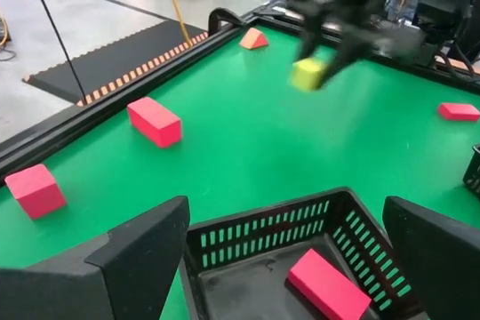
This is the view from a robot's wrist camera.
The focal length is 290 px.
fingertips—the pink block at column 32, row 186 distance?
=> Approx. 24.2 cm.
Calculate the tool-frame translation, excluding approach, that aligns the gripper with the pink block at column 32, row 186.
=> 20.3 cm to the left, 4.6 cm down.
